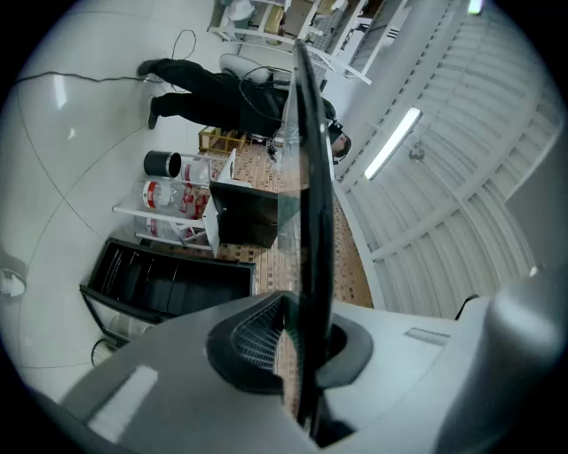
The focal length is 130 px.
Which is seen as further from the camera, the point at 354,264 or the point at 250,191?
the point at 354,264

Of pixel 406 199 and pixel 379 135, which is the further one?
pixel 379 135

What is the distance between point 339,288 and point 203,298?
4.100 ft

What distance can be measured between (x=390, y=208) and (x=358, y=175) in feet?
3.669

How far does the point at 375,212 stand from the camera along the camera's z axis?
199.9 centimetres

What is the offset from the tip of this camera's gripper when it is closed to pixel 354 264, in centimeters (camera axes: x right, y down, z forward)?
(87.5, 42.6, 142.3)

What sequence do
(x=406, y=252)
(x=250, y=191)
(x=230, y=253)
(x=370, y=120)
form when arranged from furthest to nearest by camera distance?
(x=370, y=120) → (x=406, y=252) → (x=230, y=253) → (x=250, y=191)

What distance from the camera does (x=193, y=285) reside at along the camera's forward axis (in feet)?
2.633

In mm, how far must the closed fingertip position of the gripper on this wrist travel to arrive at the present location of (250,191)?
503

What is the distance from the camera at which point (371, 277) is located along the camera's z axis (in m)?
1.500

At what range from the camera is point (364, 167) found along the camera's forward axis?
2339 millimetres

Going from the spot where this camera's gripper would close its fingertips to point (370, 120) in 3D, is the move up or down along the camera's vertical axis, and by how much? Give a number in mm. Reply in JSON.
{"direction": "up", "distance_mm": 2108}

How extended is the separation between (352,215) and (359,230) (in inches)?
12.48

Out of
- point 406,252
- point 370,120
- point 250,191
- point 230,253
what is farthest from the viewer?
point 370,120

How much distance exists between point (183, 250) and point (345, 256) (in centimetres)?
174.0

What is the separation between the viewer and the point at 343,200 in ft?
7.693

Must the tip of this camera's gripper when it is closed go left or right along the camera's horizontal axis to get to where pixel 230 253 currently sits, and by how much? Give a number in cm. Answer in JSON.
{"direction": "left", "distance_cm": 48.9}

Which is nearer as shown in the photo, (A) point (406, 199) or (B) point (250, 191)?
(B) point (250, 191)

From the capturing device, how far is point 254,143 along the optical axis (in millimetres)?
2558

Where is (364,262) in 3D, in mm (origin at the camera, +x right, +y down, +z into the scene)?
(1075, 488, 1607)

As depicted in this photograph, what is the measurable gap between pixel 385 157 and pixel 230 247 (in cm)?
218.2

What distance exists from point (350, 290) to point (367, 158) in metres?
2.470

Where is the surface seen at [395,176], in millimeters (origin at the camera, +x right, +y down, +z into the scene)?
(1737, -779, 1665)

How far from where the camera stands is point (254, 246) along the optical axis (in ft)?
4.115

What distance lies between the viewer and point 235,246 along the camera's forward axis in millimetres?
1190

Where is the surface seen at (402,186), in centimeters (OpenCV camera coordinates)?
(174.1, -59.0, 154.8)

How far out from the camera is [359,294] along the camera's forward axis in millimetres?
1299
